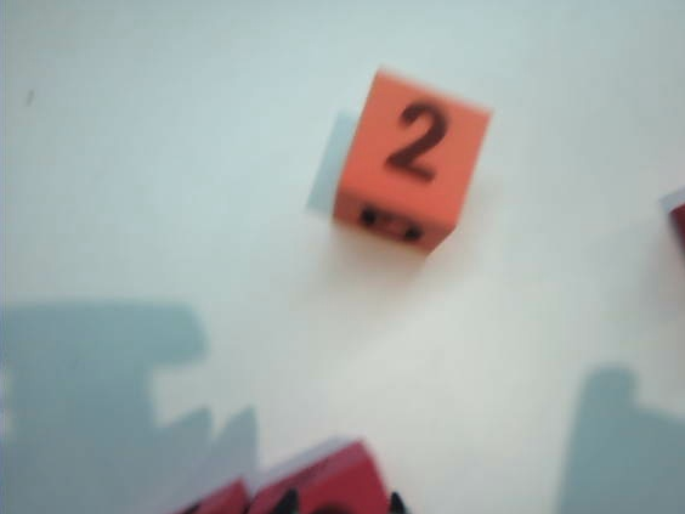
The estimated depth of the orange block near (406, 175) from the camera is 22.1 centimeters.
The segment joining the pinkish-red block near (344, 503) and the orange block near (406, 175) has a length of 12.7 centimeters.
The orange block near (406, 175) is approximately 4.9 centimeters in width.
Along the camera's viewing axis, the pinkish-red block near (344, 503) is 20.1 centimeters out.
